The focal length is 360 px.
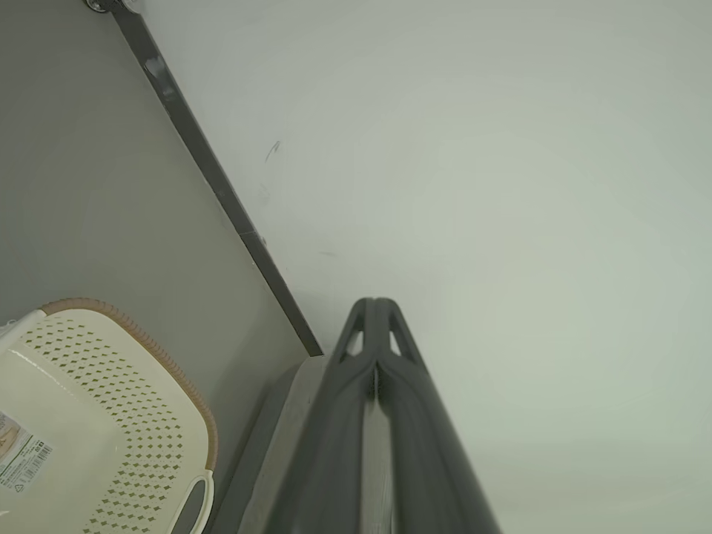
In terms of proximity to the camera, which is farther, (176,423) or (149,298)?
(149,298)

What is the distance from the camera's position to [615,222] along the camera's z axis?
0.741 m

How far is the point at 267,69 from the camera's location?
0.703 metres

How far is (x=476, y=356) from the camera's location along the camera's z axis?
3.370ft

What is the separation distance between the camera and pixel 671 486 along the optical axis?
124.0 centimetres

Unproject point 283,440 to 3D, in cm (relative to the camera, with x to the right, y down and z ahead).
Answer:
(-13.9, 33.4, 68.7)

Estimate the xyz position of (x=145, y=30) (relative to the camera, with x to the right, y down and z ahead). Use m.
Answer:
(-0.391, -0.441, 0.695)

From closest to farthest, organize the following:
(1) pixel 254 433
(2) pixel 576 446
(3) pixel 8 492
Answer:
(3) pixel 8 492 → (1) pixel 254 433 → (2) pixel 576 446

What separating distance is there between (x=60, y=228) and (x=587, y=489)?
1862mm

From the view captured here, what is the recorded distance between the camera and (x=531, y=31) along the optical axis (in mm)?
596

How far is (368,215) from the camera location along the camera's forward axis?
83.8 cm

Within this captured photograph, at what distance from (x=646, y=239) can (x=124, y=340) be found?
0.984 m

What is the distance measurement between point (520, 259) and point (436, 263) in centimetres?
19.7

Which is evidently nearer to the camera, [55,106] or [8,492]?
[8,492]

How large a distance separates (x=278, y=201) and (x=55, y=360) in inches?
20.47

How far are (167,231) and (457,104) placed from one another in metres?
0.609

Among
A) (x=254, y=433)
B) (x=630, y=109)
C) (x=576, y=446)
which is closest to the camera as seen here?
(x=630, y=109)

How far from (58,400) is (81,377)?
41mm

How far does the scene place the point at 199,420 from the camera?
50.8cm

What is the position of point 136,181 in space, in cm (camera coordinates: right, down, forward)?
(-39.4, -15.4, 67.5)

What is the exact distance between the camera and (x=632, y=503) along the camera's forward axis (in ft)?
4.416

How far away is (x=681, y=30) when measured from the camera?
54.9cm

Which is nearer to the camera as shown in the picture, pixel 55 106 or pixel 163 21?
pixel 55 106
